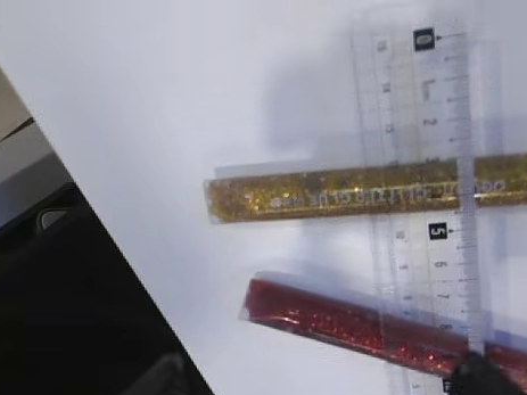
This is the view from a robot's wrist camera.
Q: With pixel rows counted downward from the top edge, which has the smaller row number, the ruler at pixel (410, 48) or the gold glue pen at pixel (520, 179)?
A) the gold glue pen
B) the ruler
A: B
Q: Should a gripper that must stay clear of the ruler at pixel (410, 48) avoid moving left from the gold glue pen at pixel (520, 179), as seen by the camera?
A) yes
B) no
A: A
Q: Which thirds line would the gold glue pen at pixel (520, 179) have to cross the centre of the frame to reach: right or left?
A) left
B) right
A: A
Q: If the camera pans left, does the ruler at pixel (410, 48) leave the frame earlier or later than whatever is at the centre right now?
A) earlier
B) later
A: A
